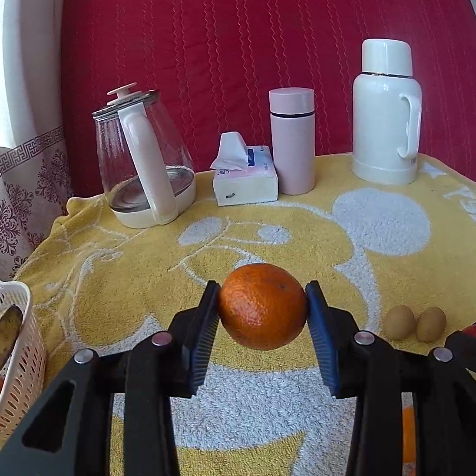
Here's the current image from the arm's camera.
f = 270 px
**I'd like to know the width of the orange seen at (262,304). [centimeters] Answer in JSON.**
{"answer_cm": 3.6}

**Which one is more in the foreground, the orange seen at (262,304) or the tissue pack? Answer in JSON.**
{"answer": "orange"}

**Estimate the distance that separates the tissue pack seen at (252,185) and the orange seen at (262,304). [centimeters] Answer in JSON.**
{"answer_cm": 29.2}

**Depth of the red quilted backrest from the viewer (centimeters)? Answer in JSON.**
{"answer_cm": 64.9}

